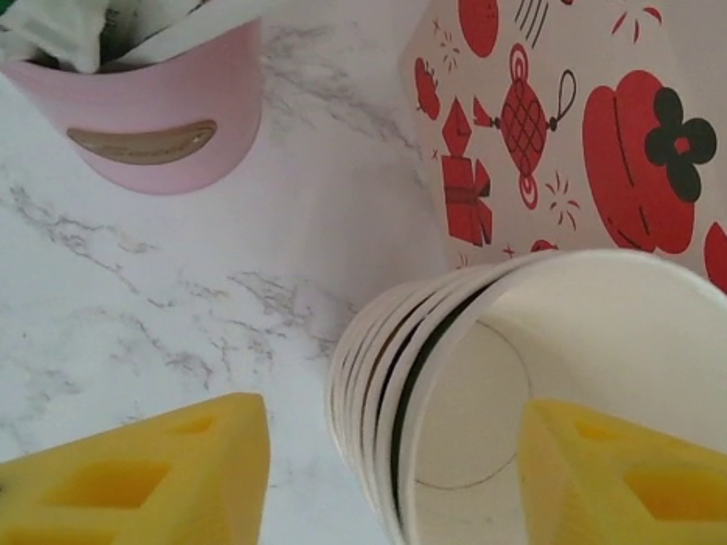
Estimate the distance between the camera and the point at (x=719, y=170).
14.8 centimeters
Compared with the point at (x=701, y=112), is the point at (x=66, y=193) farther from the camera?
yes
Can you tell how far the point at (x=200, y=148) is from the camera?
27.0 centimeters
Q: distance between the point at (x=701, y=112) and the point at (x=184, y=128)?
18.4 centimeters
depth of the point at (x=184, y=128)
24.3 centimeters
